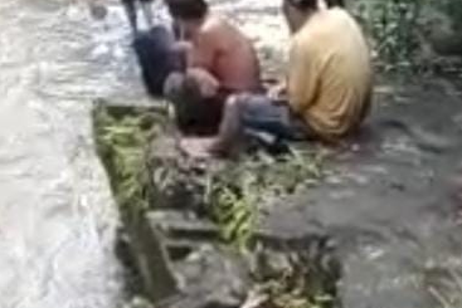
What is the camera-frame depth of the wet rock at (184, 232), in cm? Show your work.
Edge pixels: (160, 247), (214, 223)
Real span across the view ≈ 19.7 cm
Span in pixels = √((214 - 160)² + (247 - 223)²) = 59 px
Focal length ≈ 1910 px
Distance from the camera = focal length · real span / span in pixels = 1910 · 19.7 / 59 = 637.7 cm
